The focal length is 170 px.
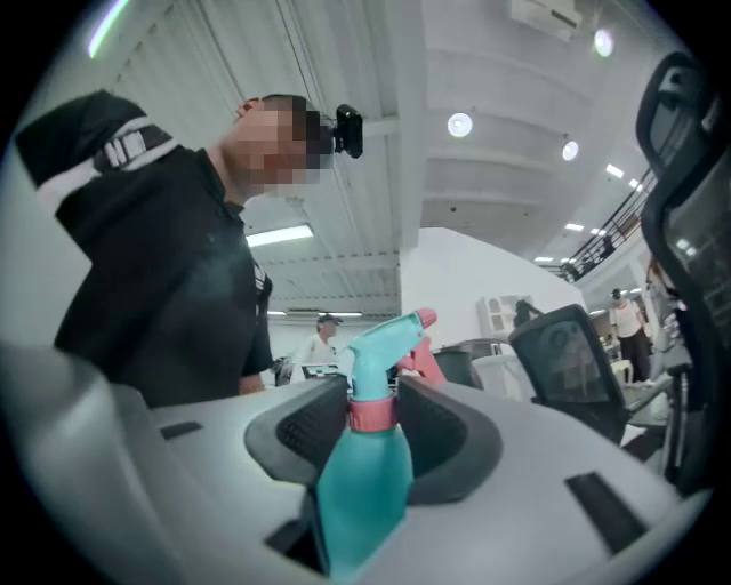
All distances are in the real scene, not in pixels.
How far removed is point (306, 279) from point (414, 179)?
9.913ft

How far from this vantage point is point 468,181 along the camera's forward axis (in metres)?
3.390

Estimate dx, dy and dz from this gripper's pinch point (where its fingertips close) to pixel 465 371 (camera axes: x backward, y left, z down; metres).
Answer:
(-1.047, -0.705, 0.565)

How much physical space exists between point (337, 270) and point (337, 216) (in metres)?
1.041

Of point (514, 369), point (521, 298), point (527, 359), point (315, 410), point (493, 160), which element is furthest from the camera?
point (493, 160)

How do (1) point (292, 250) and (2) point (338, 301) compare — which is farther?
(2) point (338, 301)

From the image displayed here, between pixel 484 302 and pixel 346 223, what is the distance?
7.833 ft

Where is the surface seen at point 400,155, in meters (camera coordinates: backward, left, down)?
(-1.192, -0.217, -1.104)

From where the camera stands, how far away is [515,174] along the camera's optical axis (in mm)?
2959

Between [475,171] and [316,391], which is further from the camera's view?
[475,171]

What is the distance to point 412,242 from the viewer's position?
84.74 inches

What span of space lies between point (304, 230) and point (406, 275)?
52.54 inches

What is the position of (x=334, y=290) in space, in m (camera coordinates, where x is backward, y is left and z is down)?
(-4.193, 0.980, 0.000)

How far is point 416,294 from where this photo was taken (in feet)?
6.545

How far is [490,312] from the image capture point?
2365 millimetres

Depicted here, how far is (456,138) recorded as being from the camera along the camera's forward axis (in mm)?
2532

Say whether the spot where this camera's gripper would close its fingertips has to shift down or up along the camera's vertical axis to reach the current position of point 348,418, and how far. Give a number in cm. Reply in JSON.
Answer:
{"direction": "down", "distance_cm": 3.2}

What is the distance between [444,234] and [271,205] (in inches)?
119.88

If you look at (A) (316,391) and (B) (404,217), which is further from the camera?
(B) (404,217)

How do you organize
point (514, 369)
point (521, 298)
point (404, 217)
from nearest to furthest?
1. point (514, 369)
2. point (404, 217)
3. point (521, 298)

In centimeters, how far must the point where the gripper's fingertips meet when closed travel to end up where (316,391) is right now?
3.5

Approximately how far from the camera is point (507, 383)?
2.552 feet

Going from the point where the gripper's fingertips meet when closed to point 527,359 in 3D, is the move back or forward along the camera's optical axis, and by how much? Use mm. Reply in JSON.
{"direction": "forward", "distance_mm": 457}

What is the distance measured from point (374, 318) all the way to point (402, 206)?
12.381ft

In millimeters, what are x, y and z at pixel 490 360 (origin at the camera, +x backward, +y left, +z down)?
(-885, -706, 422)

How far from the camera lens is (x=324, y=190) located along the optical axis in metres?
1.727

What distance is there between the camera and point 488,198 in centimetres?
373.6
